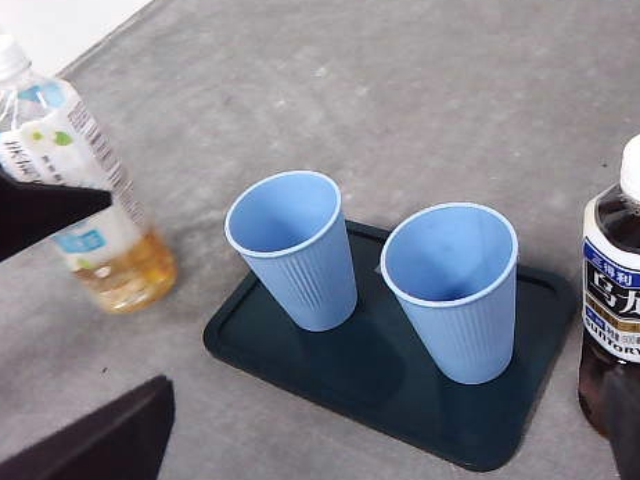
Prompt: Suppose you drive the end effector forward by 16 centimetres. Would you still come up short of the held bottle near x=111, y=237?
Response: yes

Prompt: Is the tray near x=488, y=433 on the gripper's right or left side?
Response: right

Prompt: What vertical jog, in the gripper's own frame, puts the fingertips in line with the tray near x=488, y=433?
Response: 18.6 centimetres down

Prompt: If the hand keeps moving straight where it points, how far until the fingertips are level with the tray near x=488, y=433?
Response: 22.5 centimetres

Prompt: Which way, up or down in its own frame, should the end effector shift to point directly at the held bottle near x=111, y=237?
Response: down

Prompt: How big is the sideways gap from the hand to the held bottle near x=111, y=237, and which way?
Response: 20.7 centimetres left

